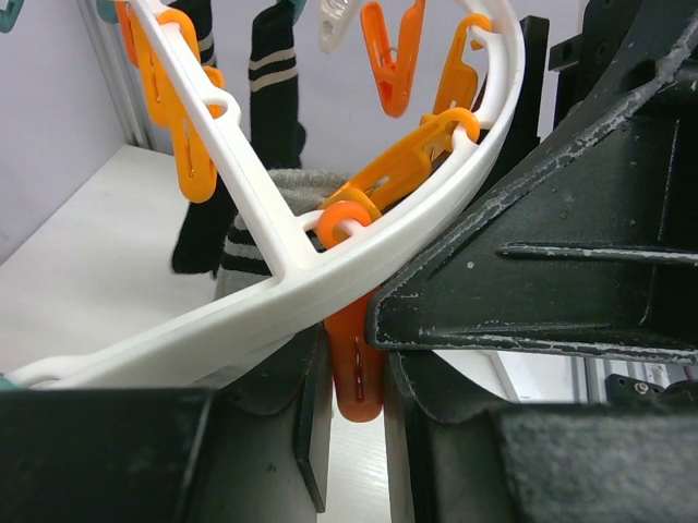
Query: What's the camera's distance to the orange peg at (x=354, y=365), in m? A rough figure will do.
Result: 0.11
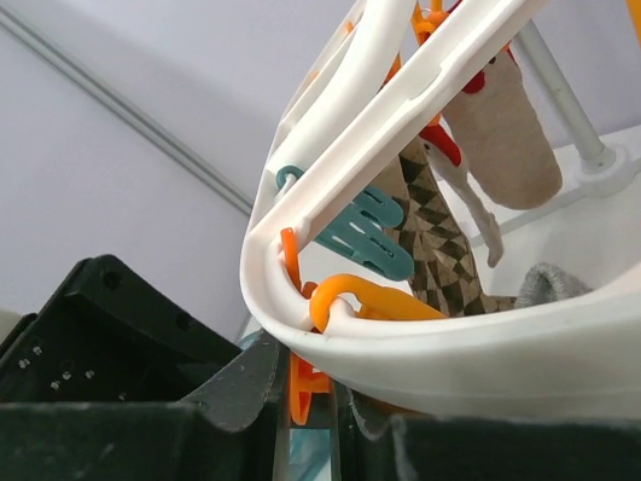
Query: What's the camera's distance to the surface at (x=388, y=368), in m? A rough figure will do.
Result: 0.09
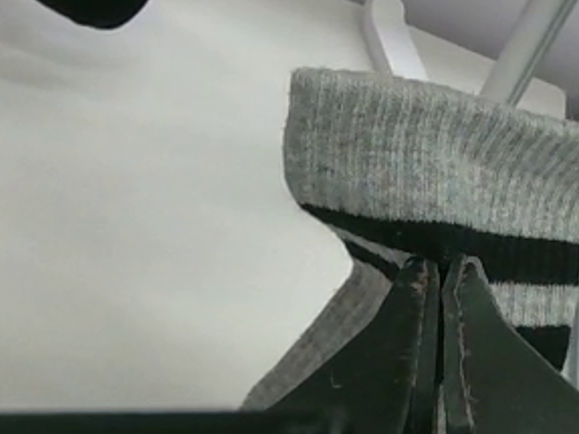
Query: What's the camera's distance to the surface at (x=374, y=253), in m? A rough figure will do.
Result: 0.15
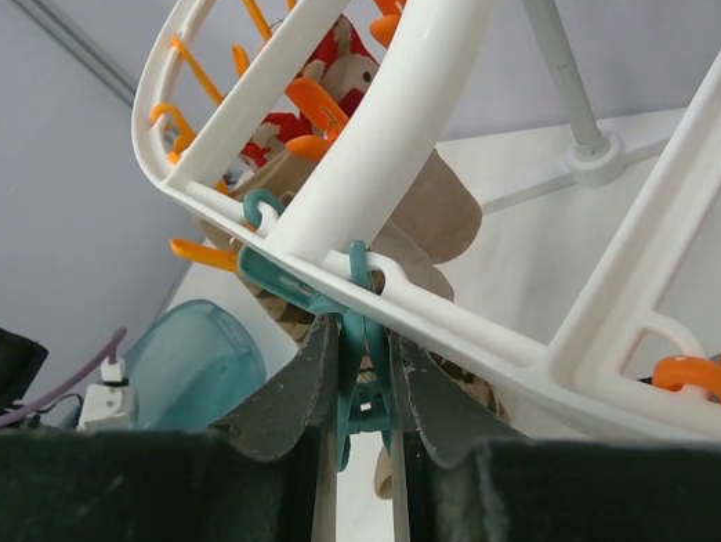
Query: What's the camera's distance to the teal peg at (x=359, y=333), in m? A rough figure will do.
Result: 0.13
